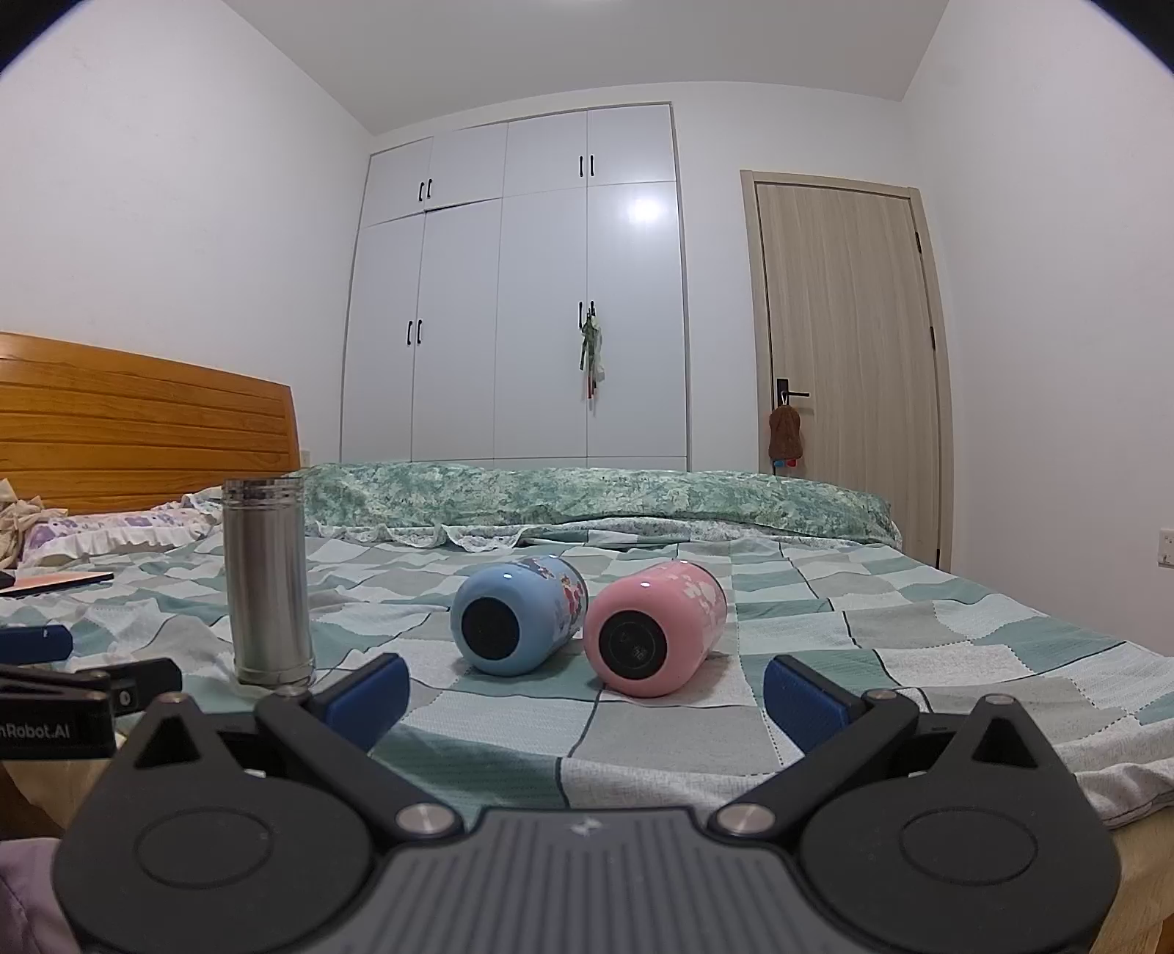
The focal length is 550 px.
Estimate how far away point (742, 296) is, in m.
2.168
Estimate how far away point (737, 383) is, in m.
2.200
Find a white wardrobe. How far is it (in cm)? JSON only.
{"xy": [529, 294], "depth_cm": 233.0}
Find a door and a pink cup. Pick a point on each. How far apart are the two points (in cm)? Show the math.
Door: at (852, 368), depth ≈ 210.6 cm
Pink cup: at (655, 630), depth ≈ 32.7 cm
Offset across the image ≈ 132.3 cm
Depth offset = 210.6 − 32.7 = 177.9 cm
Straight-line distance = √(offset across the image² + depth offset²) = √(132.3² + 177.9²) = 221.7 cm
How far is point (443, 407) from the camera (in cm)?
244.3
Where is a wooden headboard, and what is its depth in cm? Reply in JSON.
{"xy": [140, 419], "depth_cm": 126.1}
